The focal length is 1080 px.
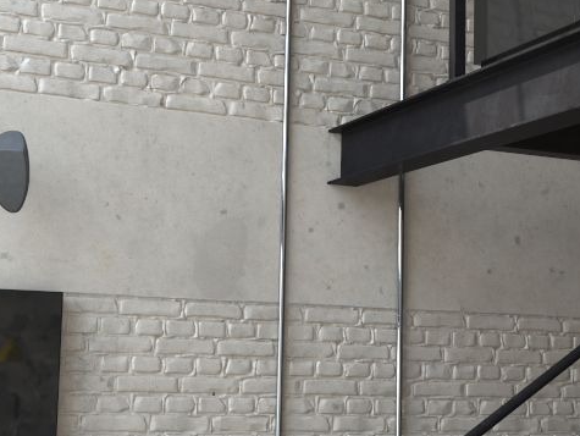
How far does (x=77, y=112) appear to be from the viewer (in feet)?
14.2

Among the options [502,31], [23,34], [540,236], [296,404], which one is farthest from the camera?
[540,236]

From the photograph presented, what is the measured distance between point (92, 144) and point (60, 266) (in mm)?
510

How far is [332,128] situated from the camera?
4.74m

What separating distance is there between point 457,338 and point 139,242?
5.10ft

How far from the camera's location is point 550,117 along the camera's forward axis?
3.38 meters

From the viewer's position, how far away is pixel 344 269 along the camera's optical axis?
15.6 feet

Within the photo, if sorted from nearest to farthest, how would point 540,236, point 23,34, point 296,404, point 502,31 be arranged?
point 502,31, point 23,34, point 296,404, point 540,236

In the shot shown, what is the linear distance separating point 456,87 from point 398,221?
1.03 m

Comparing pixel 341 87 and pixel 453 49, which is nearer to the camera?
pixel 453 49

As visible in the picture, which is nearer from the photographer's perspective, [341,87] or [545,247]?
[341,87]

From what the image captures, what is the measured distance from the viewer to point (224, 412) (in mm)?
4447

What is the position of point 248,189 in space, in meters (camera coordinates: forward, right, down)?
(4.59, -0.18, -0.12)

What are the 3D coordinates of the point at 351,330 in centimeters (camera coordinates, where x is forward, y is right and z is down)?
(473, 27, 49)

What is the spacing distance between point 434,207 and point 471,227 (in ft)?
0.72

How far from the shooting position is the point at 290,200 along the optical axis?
467 cm

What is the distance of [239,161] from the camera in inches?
181

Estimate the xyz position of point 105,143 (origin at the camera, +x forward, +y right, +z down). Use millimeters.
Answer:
(4352, -747, -301)

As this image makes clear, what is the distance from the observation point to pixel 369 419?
15.5 feet

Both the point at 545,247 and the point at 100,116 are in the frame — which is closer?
the point at 100,116

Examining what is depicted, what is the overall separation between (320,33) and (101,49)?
1003 mm

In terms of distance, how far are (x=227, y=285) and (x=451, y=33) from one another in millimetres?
1384

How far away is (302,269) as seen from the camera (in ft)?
15.3
